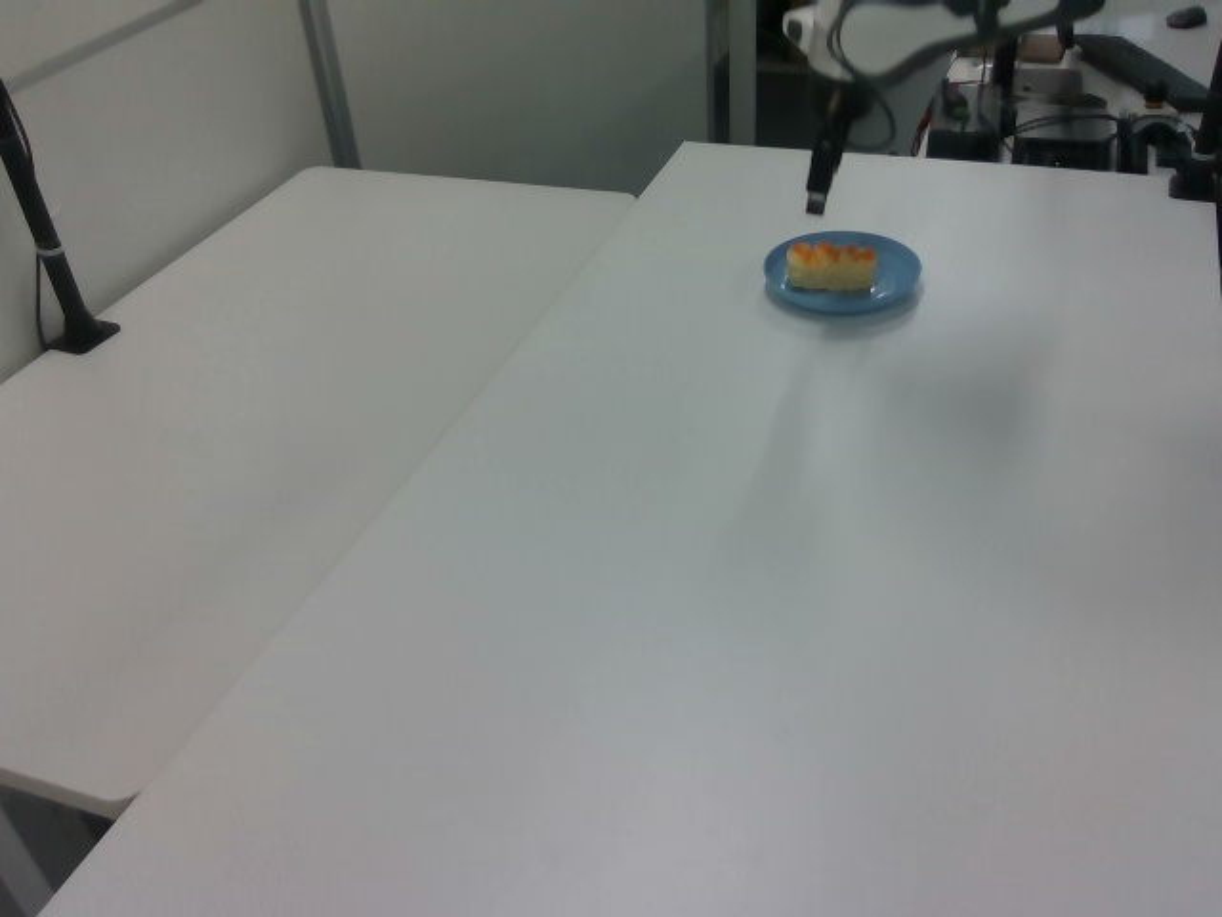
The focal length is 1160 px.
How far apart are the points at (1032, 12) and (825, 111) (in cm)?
31.0
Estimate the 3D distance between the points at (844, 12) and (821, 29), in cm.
12.6
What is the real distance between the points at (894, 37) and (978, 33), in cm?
7.7
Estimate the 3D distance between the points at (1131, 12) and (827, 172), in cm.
37.2
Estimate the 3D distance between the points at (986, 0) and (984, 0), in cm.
0.2
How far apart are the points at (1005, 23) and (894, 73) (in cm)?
11.5
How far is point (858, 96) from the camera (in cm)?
127.1
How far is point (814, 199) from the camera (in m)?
1.348
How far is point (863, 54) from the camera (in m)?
1.102
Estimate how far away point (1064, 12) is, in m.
0.991
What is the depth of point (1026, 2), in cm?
100.2
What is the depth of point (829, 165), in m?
1.295
